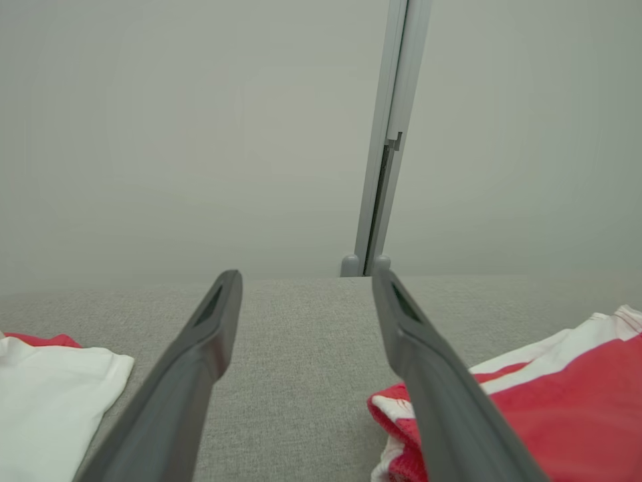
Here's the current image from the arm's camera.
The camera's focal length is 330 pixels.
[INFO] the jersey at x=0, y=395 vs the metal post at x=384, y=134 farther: the metal post
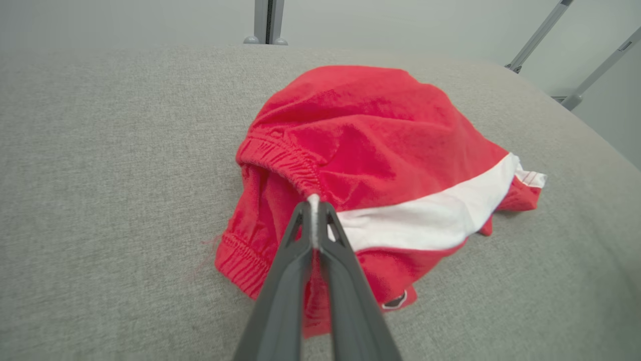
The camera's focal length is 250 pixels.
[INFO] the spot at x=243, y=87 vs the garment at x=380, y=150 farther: the spot at x=243, y=87
